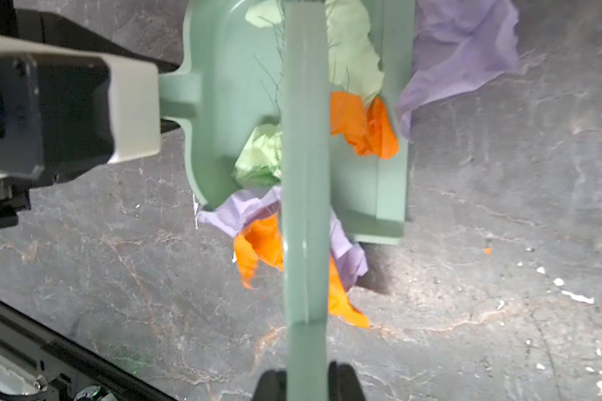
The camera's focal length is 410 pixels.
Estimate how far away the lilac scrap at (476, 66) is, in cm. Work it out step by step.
Actual size ≈ 5.0 cm
Opposite edges: (413, 59), (515, 71)
Size in pixels = √((515 - 413)² + (71 - 59)²) = 103 px
Distance = focal length · actual size / size in pixels = 410 · 5.0 / 103 = 19.9 cm
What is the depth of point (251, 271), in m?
0.266
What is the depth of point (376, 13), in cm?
22.2
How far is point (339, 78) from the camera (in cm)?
23.1
